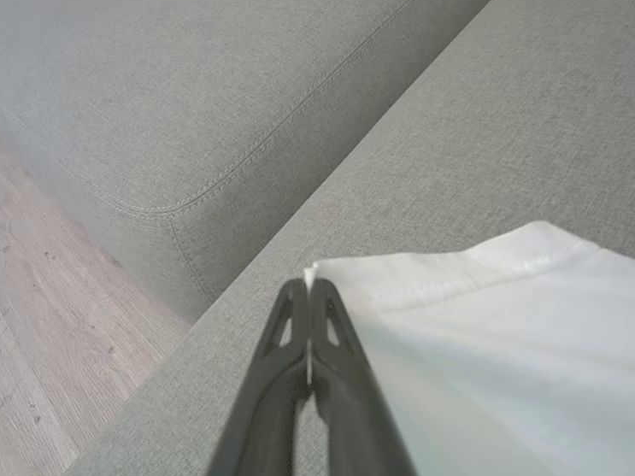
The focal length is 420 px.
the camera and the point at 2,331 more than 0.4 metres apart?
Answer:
Yes.
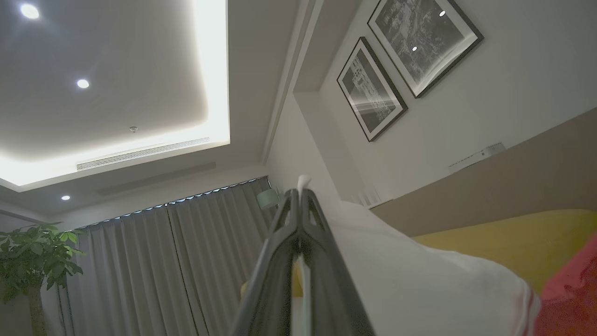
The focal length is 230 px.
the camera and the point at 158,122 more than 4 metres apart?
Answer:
No.
